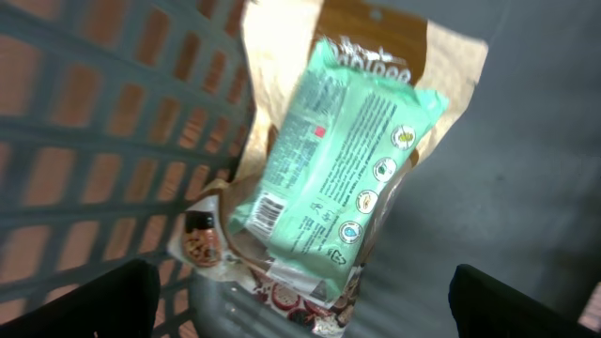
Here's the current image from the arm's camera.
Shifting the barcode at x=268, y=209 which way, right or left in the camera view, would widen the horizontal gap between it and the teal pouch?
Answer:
left
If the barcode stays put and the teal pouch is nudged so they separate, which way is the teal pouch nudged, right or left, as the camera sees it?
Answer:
right
